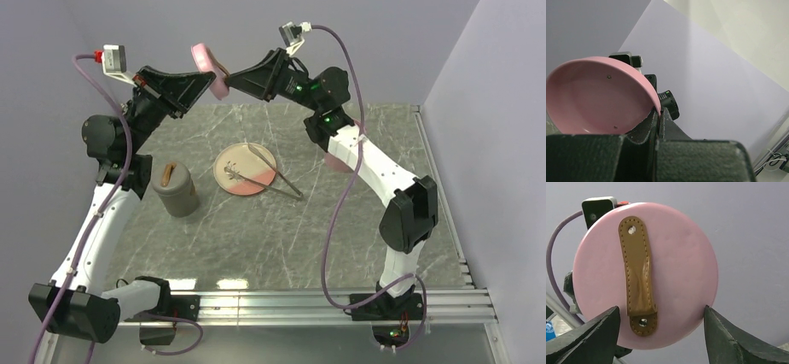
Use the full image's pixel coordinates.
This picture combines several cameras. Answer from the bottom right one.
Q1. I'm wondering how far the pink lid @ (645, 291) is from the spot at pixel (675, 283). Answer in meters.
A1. 0.02 m

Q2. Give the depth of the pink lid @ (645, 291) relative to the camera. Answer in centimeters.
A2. 14 cm

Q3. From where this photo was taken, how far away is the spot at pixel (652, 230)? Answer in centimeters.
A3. 15 cm

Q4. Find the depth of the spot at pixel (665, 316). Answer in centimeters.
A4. 14 cm

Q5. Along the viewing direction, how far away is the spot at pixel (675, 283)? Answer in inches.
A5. 6 in

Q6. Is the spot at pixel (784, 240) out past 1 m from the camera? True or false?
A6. False

